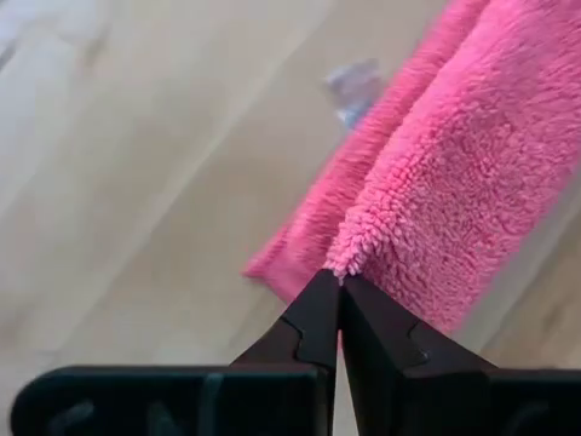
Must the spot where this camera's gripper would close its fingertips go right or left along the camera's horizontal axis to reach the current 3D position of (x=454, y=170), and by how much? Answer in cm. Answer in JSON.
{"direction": "right", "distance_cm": 3.7}

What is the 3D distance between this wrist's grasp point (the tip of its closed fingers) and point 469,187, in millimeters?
56

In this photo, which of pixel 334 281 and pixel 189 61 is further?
pixel 189 61

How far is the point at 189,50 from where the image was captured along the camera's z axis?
14.2 centimetres

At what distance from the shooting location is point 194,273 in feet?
0.477

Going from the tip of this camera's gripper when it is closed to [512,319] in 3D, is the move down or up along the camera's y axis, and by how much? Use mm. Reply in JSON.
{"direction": "down", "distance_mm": 22}

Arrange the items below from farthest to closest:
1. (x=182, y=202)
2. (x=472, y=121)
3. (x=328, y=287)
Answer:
1. (x=182, y=202)
2. (x=472, y=121)
3. (x=328, y=287)

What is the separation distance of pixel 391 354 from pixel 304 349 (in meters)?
0.014

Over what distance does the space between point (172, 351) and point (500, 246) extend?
4.94 inches

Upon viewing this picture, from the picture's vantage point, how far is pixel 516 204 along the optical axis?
5.28 inches

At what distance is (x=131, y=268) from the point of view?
0.143 meters

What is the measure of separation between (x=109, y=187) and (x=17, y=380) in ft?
0.247

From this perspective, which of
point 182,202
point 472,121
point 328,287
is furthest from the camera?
point 182,202

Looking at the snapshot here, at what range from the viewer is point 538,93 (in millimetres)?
129

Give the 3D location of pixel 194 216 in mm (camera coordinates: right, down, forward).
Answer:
(-35, -1, 145)

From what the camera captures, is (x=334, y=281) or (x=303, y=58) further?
(x=303, y=58)

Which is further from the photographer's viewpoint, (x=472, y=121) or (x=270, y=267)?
(x=270, y=267)

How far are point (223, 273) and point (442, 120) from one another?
9.2 centimetres

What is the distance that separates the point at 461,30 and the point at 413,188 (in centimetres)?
7.4

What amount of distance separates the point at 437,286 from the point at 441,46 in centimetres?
9.1

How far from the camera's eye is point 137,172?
0.466ft

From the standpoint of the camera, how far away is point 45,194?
0.456 feet

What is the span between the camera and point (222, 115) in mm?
144

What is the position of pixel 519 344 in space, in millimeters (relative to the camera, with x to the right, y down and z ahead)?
(97, 54, 160)

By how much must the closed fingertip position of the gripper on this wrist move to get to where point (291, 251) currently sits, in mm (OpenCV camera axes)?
(-15, -8, 34)

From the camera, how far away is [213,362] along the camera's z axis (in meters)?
0.147

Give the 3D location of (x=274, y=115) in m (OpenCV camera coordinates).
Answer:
(-0.006, -0.038, 0.146)
